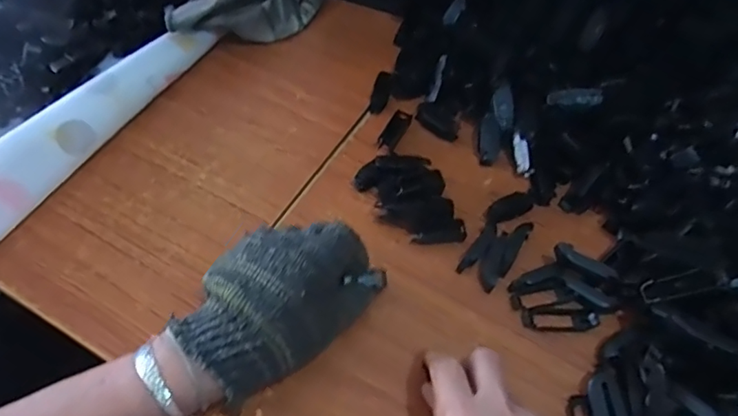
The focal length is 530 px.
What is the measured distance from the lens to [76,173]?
483 mm

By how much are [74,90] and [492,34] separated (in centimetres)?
40.5

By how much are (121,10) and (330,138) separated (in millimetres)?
277

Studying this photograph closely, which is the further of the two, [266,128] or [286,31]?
[286,31]

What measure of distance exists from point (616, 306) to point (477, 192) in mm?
153

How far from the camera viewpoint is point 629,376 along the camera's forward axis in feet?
1.296

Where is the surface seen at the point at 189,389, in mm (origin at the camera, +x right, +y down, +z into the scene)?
(-111, 112, 327)

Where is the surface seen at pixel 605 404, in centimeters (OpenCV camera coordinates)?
(17.1, 14.2, 38.3)

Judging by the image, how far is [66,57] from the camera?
519 millimetres

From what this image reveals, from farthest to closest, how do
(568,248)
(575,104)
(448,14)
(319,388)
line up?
(448,14)
(575,104)
(568,248)
(319,388)

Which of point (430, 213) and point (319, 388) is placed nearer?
point (319, 388)

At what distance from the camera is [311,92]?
0.559 metres

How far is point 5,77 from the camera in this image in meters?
0.500

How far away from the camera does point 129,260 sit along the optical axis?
444mm

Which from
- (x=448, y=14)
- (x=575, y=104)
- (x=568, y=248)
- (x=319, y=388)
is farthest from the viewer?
(x=448, y=14)

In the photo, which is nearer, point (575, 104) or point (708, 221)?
point (708, 221)

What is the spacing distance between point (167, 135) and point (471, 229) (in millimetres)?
302

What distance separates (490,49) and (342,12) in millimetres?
190

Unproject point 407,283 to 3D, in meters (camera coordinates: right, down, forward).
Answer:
(0.033, 0.064, 0.447)

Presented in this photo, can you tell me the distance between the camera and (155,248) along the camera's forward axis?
44.8 centimetres

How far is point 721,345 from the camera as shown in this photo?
0.382 m

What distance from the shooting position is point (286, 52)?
59.8 cm

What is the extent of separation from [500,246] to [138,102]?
373 millimetres
